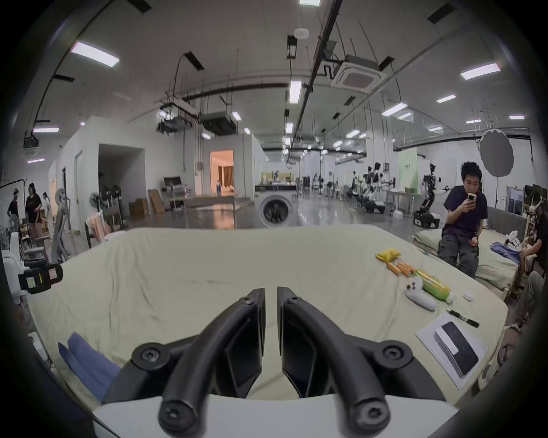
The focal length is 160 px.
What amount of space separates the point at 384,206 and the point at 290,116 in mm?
6989

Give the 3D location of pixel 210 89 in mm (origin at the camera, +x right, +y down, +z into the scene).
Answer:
(-2665, -5464, 4998)

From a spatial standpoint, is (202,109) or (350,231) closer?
(350,231)

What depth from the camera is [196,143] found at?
592.7 centimetres

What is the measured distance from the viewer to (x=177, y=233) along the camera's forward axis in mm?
957

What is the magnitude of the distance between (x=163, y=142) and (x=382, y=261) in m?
7.144

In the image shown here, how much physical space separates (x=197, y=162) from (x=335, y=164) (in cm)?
648.0

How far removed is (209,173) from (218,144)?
54.51 inches

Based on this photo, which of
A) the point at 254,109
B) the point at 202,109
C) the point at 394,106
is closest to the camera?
the point at 394,106

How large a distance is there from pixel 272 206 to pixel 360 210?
379.9 centimetres

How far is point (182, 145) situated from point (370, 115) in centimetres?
824.0

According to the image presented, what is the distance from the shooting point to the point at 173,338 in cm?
25.5

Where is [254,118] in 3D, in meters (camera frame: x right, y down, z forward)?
(-1.107, -5.579, 7.822)

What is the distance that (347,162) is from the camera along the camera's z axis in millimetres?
7381

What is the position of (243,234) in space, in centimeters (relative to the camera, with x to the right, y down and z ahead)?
(-19.1, 9.0, 97.8)

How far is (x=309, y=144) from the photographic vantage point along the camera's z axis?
7.891 meters

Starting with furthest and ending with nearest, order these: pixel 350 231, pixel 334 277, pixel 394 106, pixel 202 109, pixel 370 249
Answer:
pixel 202 109
pixel 394 106
pixel 350 231
pixel 370 249
pixel 334 277

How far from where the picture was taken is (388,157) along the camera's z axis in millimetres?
5541

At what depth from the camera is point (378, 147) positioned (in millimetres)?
5546

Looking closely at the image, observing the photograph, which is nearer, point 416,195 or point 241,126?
point 416,195

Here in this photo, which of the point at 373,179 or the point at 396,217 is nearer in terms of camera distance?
the point at 396,217

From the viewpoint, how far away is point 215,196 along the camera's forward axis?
1970mm

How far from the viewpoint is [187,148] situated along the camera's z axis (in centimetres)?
582.8
